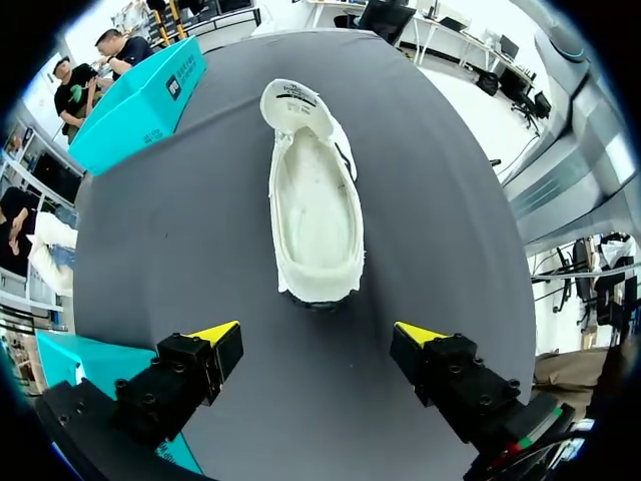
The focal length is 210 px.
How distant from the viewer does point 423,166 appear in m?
0.30

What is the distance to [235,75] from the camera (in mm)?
381

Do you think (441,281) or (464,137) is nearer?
(441,281)

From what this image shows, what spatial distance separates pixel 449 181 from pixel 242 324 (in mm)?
375

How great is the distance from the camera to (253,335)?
0.744ft

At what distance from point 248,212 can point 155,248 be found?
0.16m

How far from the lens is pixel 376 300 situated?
242 mm

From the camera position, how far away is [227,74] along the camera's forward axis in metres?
0.39

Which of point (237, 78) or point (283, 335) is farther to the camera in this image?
point (237, 78)

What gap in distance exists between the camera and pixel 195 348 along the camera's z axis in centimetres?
6.5

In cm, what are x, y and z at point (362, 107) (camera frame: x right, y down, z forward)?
(8.3, -26.5, 33.8)

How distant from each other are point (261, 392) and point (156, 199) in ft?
1.10

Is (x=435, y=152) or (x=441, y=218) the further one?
(x=435, y=152)

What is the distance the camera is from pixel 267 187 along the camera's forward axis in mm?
281

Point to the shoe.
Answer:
[315,210]

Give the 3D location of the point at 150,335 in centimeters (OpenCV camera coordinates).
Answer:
(-24.5, 13.1, 21.6)

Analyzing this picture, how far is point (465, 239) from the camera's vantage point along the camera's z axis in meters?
0.27

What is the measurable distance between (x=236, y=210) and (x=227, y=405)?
0.26 metres
